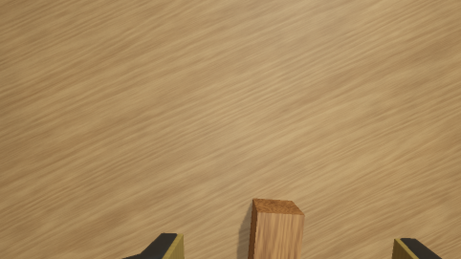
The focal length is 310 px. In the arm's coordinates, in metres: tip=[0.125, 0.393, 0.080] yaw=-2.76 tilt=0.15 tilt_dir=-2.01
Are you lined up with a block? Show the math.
Block: pixel (274, 242)
Spot straight below the gripper: (259, 195)
Error right in the image ≈ 0.006 m
Error up in the image ≈ -0.022 m
Image right, in the arm's axes = (cos(yaw), sin(yaw)) = (cos(-2.76), sin(-2.76)) = (-0.928, -0.372)
Image up, in the arm's axes = (-sin(yaw), cos(yaw)) = (0.372, -0.928)
Move = error right × image right + error up × image up = 0.006 × (-0.928, -0.372) + (-0.022) × (0.372, -0.928) = (-0.014, 0.018) m
New position = tip + move = (0.125, 0.393) + (-0.014, 0.018) = (0.111, 0.411) m
Length of the move = √((-0.014)² + 0.018²) = 0.023 m
Lined up (within 0.02 m)? 0.023 ≥ 0.02, so no
